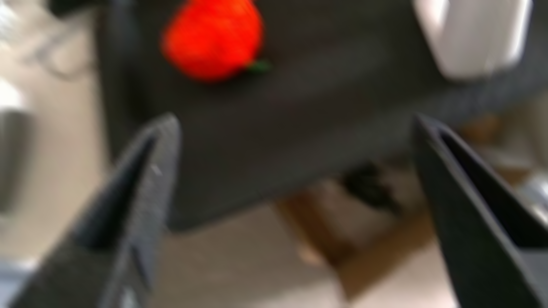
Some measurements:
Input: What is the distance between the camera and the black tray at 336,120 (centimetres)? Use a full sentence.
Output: The distance from the camera to the black tray at 336,120 is 32.2cm.
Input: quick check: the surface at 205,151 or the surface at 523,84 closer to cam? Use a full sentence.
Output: The nearer to the camera, of the surface at 205,151 and the surface at 523,84, is the surface at 523,84.
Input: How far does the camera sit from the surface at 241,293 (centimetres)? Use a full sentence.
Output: The distance between the camera and the surface at 241,293 comes out to 117.7cm.
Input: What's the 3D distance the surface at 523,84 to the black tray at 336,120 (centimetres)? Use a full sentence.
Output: The distance separating the surface at 523,84 and the black tray at 336,120 is roughly 13.2cm.
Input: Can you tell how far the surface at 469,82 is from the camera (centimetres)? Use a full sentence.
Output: In this image, the depth of the surface at 469,82 is roughly 30.1cm.
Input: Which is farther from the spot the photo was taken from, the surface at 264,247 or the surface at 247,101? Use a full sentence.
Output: Between the surface at 264,247 and the surface at 247,101, the greater distance from the camera belongs to the surface at 264,247.
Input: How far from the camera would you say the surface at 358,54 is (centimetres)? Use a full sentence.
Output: The distance between the camera and the surface at 358,54 comes out to 33.4cm.
